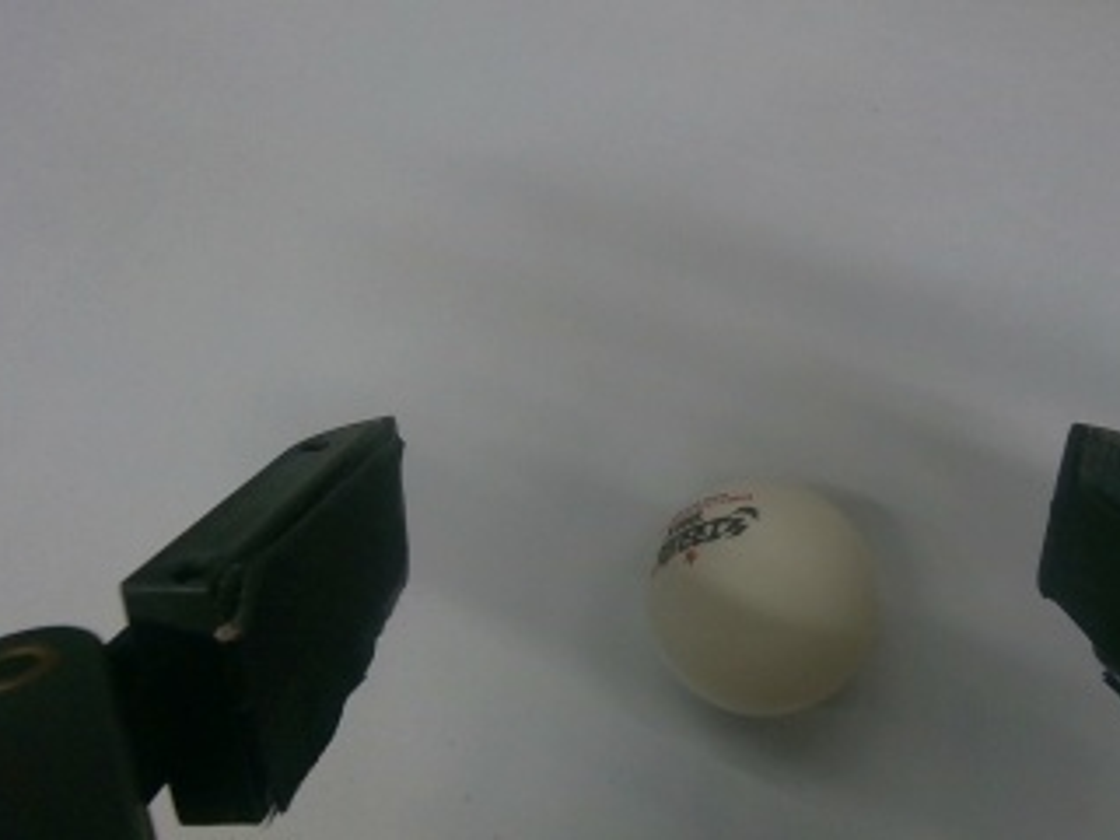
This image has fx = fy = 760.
<question>The ball less wide than 6 cm?</question>
<answer>Yep</answer>
<question>Give me the range from the camera to the ball. (Unit: centimeters) Leave out the unit.</question>
<answer>12.0</answer>
